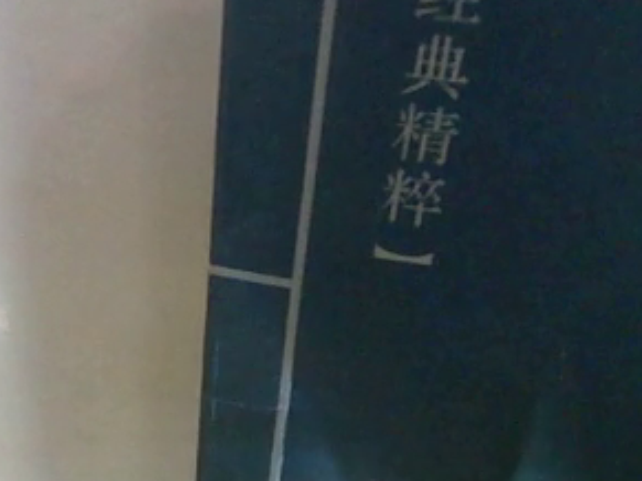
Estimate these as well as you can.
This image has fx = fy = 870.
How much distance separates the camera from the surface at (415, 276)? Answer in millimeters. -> 77 millimeters
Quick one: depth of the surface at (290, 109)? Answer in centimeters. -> 7.2 centimeters
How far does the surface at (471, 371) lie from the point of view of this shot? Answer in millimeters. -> 79 millimeters
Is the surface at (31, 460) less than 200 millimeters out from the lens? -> Yes
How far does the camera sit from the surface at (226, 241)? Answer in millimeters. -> 78 millimeters
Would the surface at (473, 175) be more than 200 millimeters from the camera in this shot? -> No
